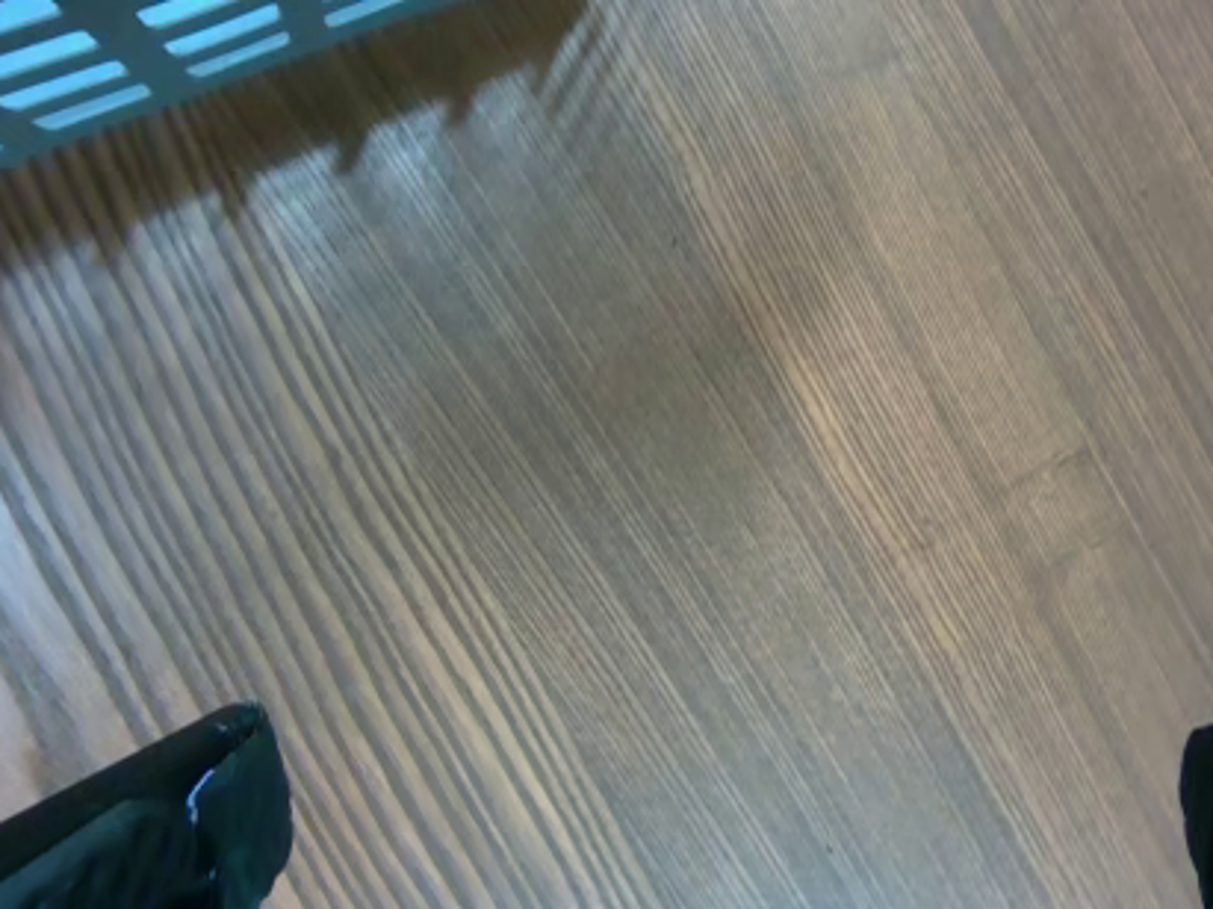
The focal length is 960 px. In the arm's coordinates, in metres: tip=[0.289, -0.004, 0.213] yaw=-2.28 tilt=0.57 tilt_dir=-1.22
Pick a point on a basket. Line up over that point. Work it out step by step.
Basket: at (22, 10)
Spot straight below the gripper: (531, 546)
Error right in the picture ≈ -0.105 m
Error up in the picture ≈ 0.110 m
Picture right, in the arm's axes = (cos(yaw), sin(yaw)) = (cos(-2.28), sin(-2.28)) = (-0.651, -0.759)
Picture up, in the arm's axes = (-sin(yaw), cos(yaw)) = (0.759, -0.651)
Move = error right * picture right + error up * picture up = -0.105 * (-0.651, -0.759) + 0.110 * (0.759, -0.651) = (0.152, 0.008) m
New position = tip + move = (0.289, -0.004) + (0.152, 0.008) = (0.441, 0.004) m
Distance to move = sqrt(0.152^2 + 0.008^2) = 0.152 m
Lined up before moving (within 0.02 m)? 0.152 >= 0.02, so no
